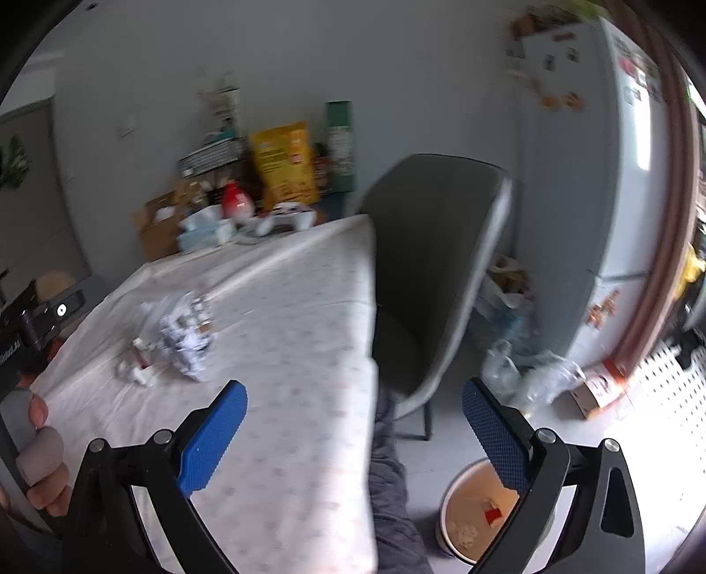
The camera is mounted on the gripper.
camera distance difference point (138, 370) vs point (322, 523): 112 mm
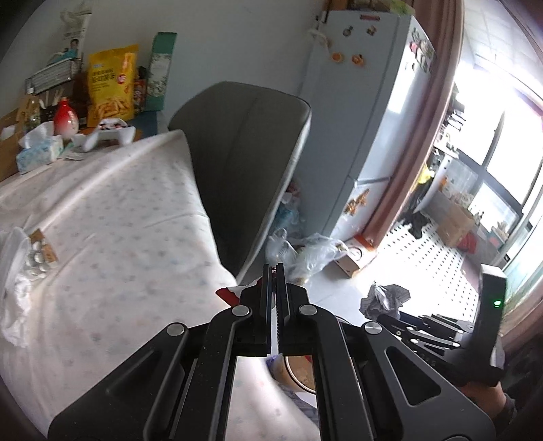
camera distance difference point (381, 280) vs point (288, 340): 1153 mm
